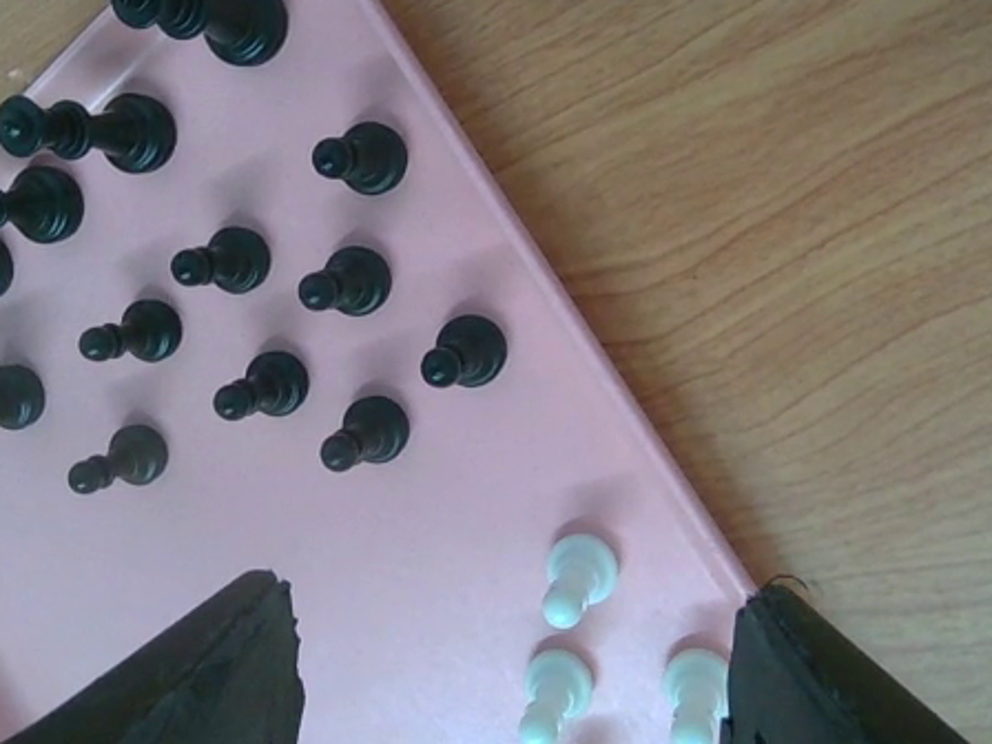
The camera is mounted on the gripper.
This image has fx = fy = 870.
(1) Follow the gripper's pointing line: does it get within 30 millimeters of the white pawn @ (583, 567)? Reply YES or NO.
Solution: NO
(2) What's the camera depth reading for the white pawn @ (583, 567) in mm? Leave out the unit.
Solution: 187
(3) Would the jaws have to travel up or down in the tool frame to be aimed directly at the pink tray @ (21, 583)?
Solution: down
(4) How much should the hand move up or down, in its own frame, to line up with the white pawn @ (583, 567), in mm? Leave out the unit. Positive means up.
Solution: -57
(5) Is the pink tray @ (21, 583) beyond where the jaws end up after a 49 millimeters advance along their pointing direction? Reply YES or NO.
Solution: YES
